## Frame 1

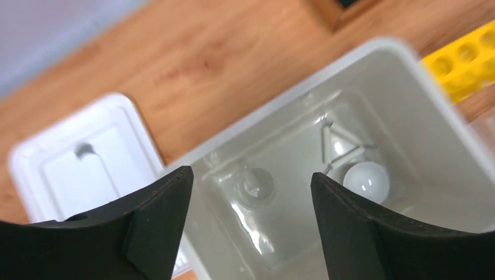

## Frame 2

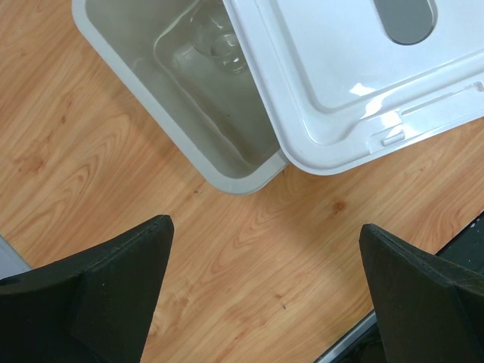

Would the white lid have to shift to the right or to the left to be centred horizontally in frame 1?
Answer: Right
